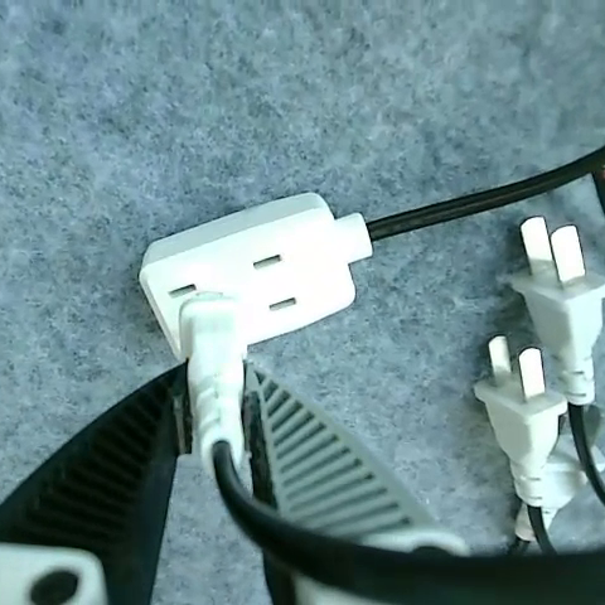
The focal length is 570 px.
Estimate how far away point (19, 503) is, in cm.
8.7
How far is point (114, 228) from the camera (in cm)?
15.0
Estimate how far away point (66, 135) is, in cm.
14.0
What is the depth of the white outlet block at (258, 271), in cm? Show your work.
Physical size: about 3.3 cm
Opposite edges: (239, 212), (279, 334)
Size in pixels = sqrt((279 - 239)^2 + (334 - 212)^2) = 128 px
Distance = focal length * physical size / size in pixels = 570 * 3.3 / 128 = 14.7 cm
